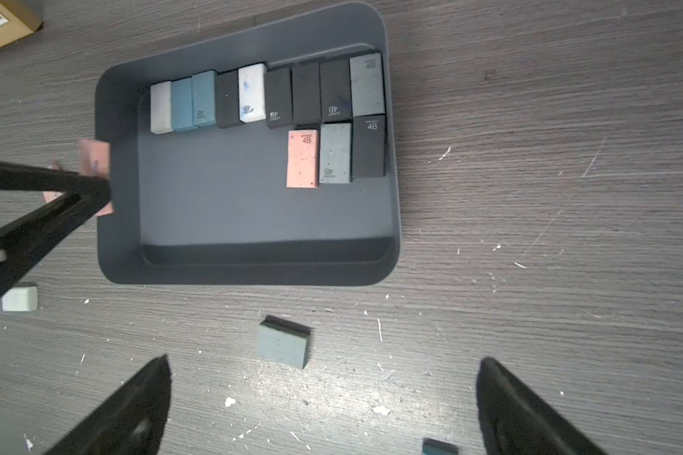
After the wrist spins the camera 180 degrees about its viewing axis, where does the blue eraser at (202, 80) appear, right or left? Answer: right
If the goal is to get the blue eraser at (202, 80) farther from the photo's vertical midline, should I tap its right or left side? Answer: right
